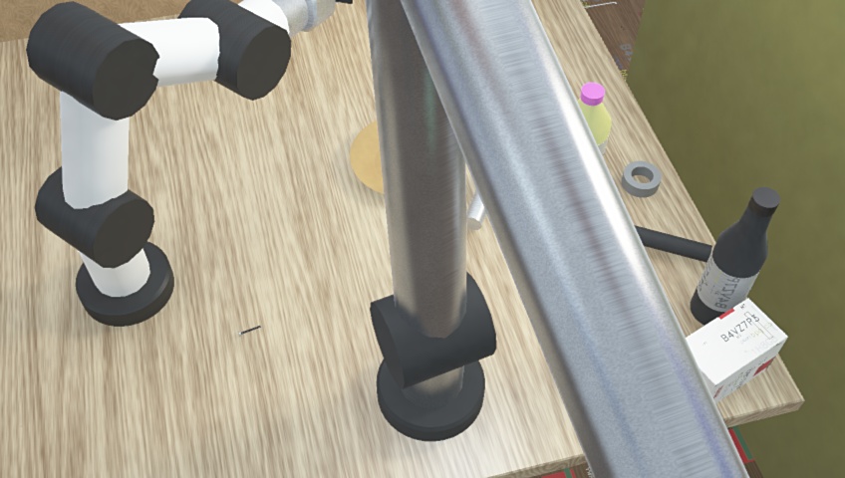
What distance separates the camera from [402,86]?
2.369 feet

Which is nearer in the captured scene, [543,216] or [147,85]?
[543,216]

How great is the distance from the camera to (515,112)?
532 mm

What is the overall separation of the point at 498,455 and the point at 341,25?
799 millimetres

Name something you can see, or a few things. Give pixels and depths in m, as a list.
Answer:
- box (735, 348): 1.085 m

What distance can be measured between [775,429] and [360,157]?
92.5 cm

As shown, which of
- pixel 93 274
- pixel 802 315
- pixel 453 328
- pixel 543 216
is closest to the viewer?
pixel 543 216

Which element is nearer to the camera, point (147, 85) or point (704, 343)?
point (147, 85)

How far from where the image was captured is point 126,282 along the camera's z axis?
3.792 ft

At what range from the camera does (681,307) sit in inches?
47.68

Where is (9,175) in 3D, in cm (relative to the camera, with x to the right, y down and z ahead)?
(-60.2, -9.2, 134.0)

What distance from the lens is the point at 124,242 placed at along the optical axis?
1084mm

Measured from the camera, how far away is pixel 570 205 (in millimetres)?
512

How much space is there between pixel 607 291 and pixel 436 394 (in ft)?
1.923

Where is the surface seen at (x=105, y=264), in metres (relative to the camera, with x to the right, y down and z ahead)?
(-0.371, 0.030, 1.074)

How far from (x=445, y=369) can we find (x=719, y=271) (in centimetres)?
36.8

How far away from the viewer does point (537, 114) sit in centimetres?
53.1

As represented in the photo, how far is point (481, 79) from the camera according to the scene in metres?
0.543
